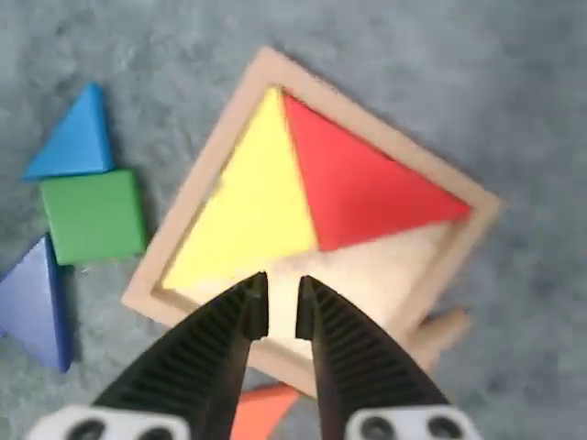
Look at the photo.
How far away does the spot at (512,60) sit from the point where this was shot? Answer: 17 centimetres
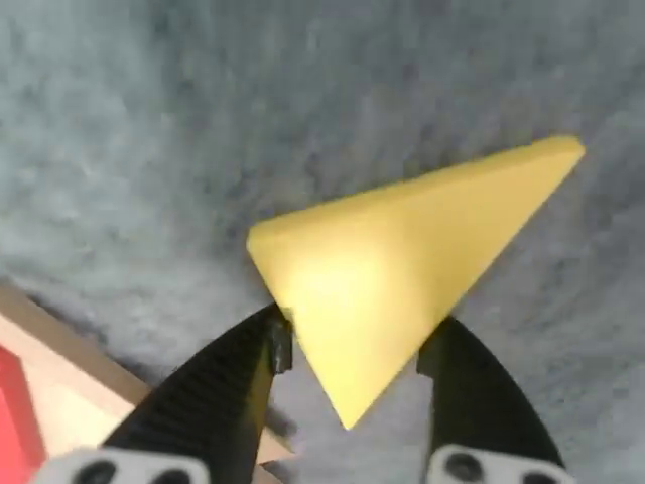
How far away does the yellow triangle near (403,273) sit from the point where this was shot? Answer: 11 centimetres
